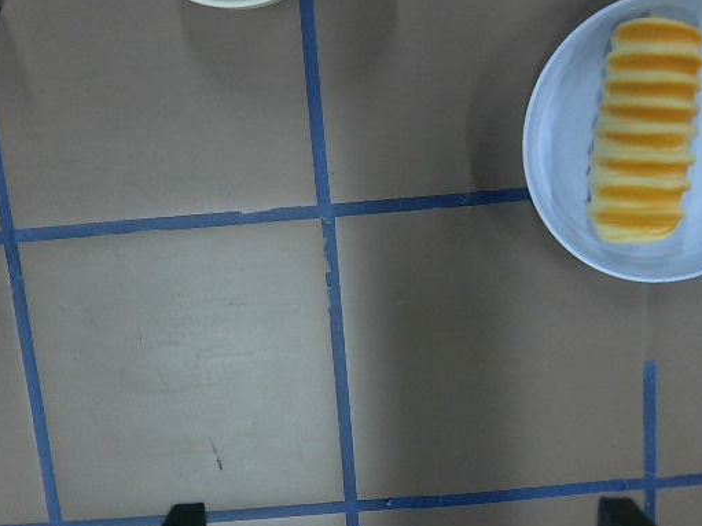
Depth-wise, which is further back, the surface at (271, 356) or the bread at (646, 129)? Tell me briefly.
The surface at (271, 356) sits farther back.
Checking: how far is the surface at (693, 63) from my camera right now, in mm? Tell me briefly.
424 mm from the camera.
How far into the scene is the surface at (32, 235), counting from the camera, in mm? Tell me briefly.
I'd say 481 mm.
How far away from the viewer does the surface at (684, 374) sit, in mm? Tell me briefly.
495 mm from the camera.
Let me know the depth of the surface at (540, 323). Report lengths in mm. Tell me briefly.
490 mm from the camera.
